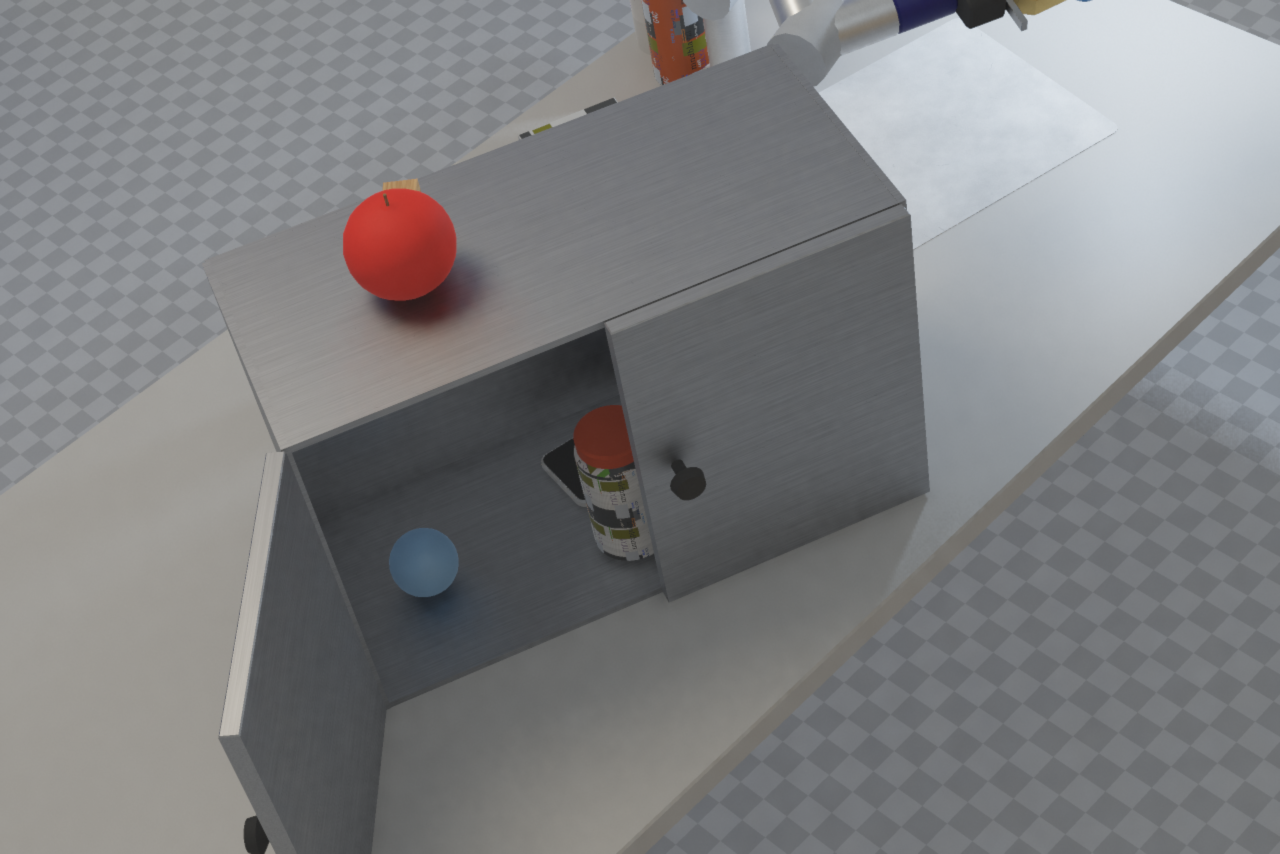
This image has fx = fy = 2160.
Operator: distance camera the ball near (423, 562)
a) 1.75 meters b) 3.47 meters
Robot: a
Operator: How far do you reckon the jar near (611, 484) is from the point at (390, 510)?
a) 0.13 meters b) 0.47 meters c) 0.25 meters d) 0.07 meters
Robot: c
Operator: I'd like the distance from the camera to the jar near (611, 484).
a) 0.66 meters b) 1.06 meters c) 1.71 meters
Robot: c
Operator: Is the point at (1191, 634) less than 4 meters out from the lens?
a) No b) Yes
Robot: b
